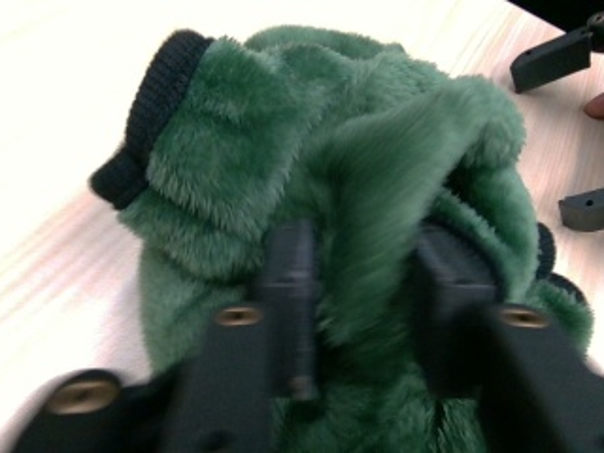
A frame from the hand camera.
please estimate depth for the green fleece seen at 344,161
Answer: 9.6 cm.
Depth check: is pixel 410,370 in front of pixel 2,299 from the camera's point of view? Reply YES or NO.
Answer: YES.
Estimate how far from the lens pixel 12,51 is.
Answer: 18.6 cm.
How much farther from the camera is pixel 348,385 than pixel 557,342?
Answer: 3.5 cm.
